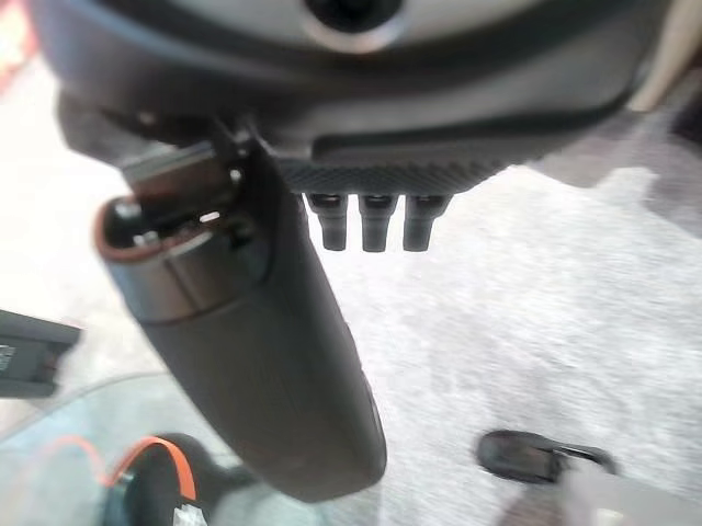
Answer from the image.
Is the point at (647, 414) located more distant from the camera compared to the point at (53, 328)? Answer yes or no.
Answer: no
I'm trying to tell which is farther from the camera, the point at (317, 377) or the point at (610, 226).
Answer: point at (610, 226)
How far off is the point at (250, 368) from whoever took this picture, in m? Leave out the unit.
Answer: 0.076
